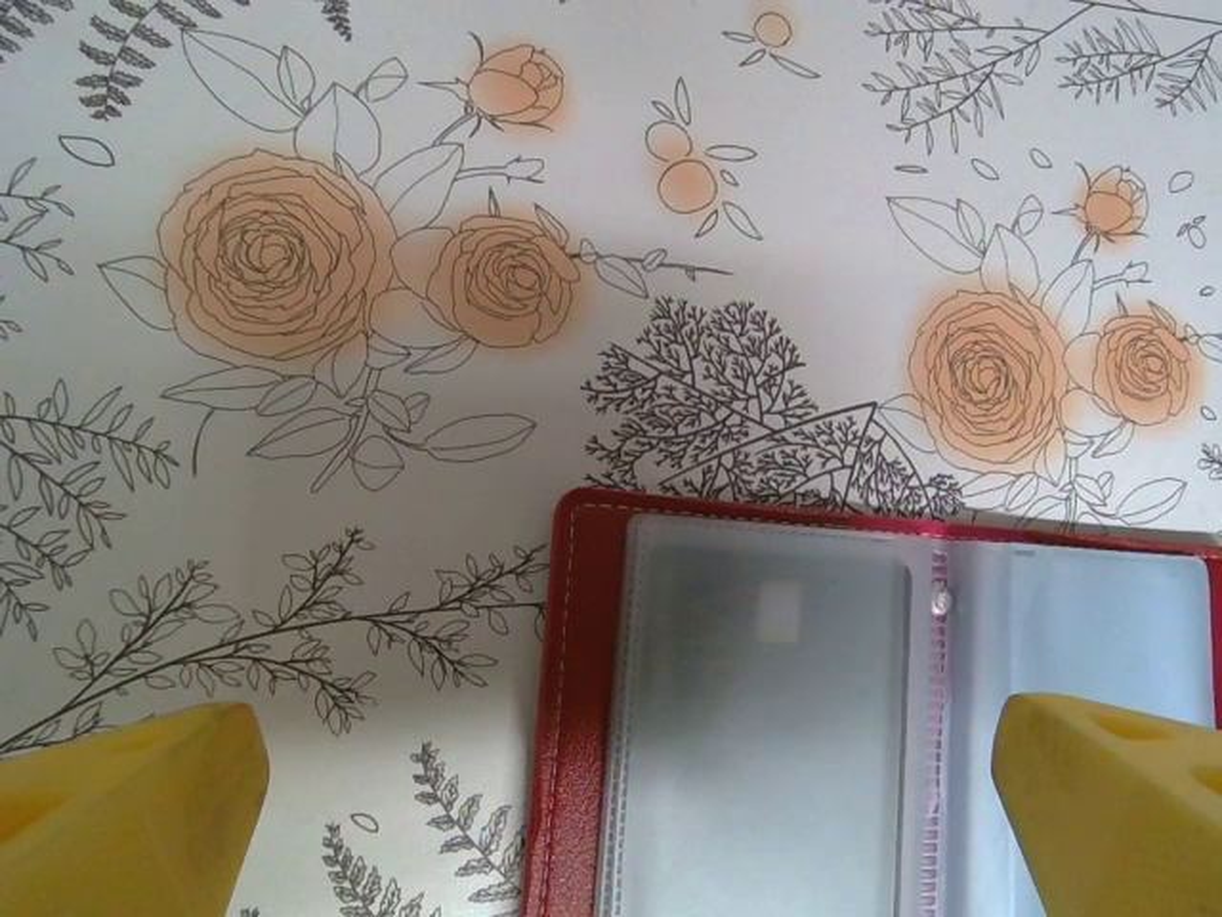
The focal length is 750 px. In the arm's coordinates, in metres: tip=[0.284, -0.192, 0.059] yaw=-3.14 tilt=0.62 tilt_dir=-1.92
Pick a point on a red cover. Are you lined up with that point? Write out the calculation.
Red cover: pixel (592, 516)
Spot straight below the gripper: (575, 679)
Error right in the image ≈ 0.002 m
Error up in the image ≈ 0.029 m
Image right, in the arm's axes = (cos(yaw), sin(yaw)) = (cos(-3.14), sin(-3.14)) = (-1.000, -0.002)
Image up, in the arm's axes = (-sin(yaw), cos(yaw)) = (0.002, -1.000)
Move = error right · image right + error up · image up = 0.002 · (-1.000, -0.002) + 0.029 · (0.002, -1.000) = (-0.002, -0.029) m
New position = tip + move = (0.284, -0.192) + (-0.002, -0.029) = (0.282, -0.221) m
Length of the move = √((-0.002)² + (-0.029)²) = 0.029 m
Lined up (within 0.02 m)? 0.029 ≥ 0.02, so no
